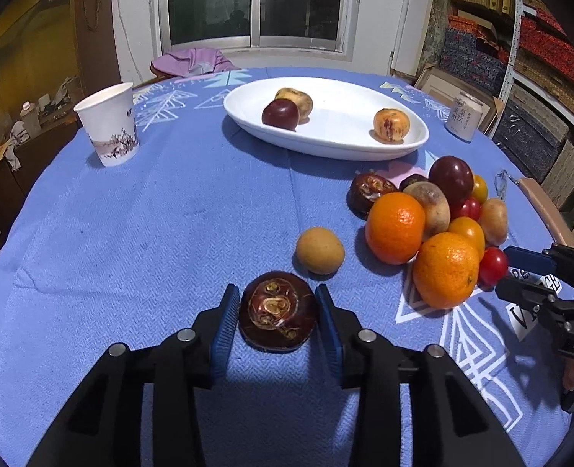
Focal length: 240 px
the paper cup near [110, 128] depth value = 0.174 m
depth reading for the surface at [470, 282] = 0.103 m
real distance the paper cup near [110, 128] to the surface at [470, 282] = 0.327 m
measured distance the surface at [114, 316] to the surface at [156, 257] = 0.049 m
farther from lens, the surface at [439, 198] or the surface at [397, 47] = the surface at [397, 47]
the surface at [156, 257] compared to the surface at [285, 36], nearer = the surface at [156, 257]
